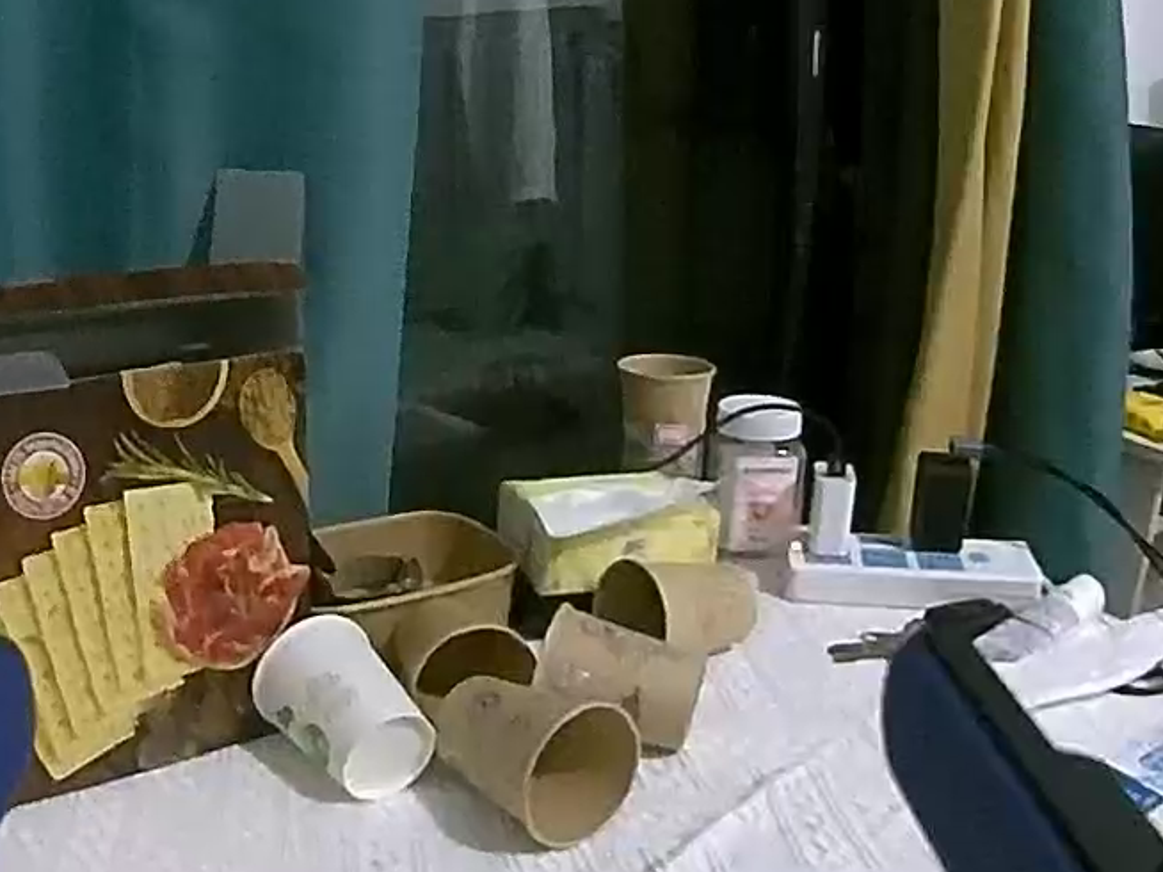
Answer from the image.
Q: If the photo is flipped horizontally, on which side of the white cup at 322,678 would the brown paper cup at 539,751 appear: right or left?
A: left
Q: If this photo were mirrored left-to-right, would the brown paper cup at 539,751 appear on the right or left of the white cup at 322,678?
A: left
